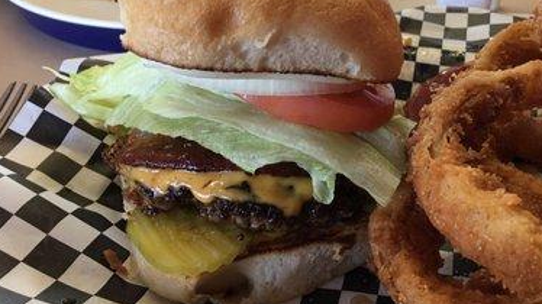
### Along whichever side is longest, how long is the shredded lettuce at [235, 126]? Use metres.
About 0.133 m.

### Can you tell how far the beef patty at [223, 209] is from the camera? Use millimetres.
About 406 mm.

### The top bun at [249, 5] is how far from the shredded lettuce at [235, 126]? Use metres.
About 0.045 m.

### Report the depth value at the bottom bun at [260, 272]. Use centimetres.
About 40.9 cm.

